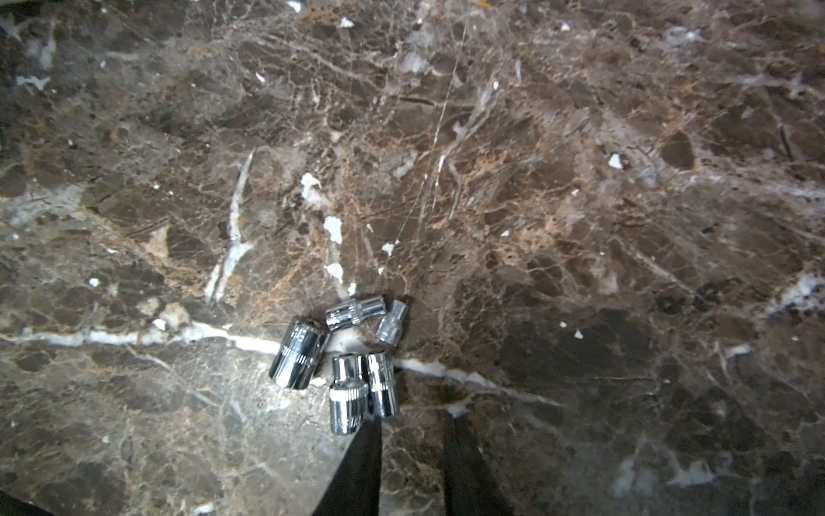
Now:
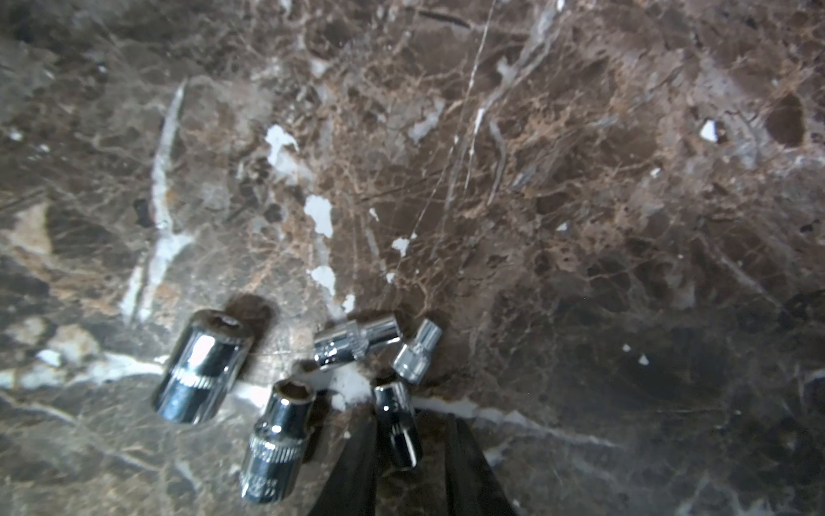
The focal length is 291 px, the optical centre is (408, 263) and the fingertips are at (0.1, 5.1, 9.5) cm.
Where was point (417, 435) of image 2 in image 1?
[398, 389]
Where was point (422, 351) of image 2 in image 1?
[395, 322]
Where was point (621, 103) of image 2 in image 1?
[544, 146]
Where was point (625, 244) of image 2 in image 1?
[555, 244]
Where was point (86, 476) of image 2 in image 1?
[173, 408]
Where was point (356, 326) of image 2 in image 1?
[355, 301]
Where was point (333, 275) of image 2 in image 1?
[341, 269]
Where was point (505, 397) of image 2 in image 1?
[467, 361]
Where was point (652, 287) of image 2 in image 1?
[581, 277]
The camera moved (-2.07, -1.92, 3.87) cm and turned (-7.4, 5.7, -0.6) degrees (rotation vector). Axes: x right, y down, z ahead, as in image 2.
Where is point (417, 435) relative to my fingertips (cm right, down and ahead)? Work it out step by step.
In image 1: (398, 389)
Lens distortion: small
With the camera's turn undone = (398, 389) rotated by (7.4, -5.7, 0.6) degrees = (369, 347)
Parallax in y = 347 − 435 = -88 px
Pixels from centre = 347 − 263 = 84 px
Depth = (focal length × move down − pixels from centre × move ahead) ÷ parallax = (291 × (-1.92) − 84 × 3.87) ÷ (-88) = (-558.72 − 325.08) ÷ (-88) = -883.8 ÷ (-88) = 10.0 cm
Right of the camera ≈ 0.3 cm
Down from the camera ≈ 5.5 cm
Offset = (right, down, depth) − fingertips = (0.3, 5.5, 10.0) − (0.1, 5.1, 9.5) = (0.2, 0.4, 0.5) cm
If I closed now, would that point be between the fingertips? yes
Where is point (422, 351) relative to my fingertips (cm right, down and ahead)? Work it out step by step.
In image 1: (395, 322)
Lens distortion: small
With the camera's turn undone = (395, 322) rotated by (7.4, -5.7, 0.6) degrees = (366, 284)
Parallax in y = 284 − 351 = -67 px
Pixels from centre = 284 − 263 = 21 px
Depth = (focal length × move down − pixels from centre × move ahead) ÷ parallax = (291 × (-1.92) − 21 × 3.87) ÷ (-67) = (-558.72 − 81.27) ÷ (-67) = -639.99 ÷ (-67) = 9.6 cm
Right of the camera ≈ 0.5 cm
Down from the camera ≈ 2.7 cm
Offset = (right, down, depth) − fingertips = (0.5, 2.7, 9.6) − (0.1, 5.1, 9.5) = (0.4, -2.4, 0.1) cm
If I closed now, would that point be between the fingertips? no
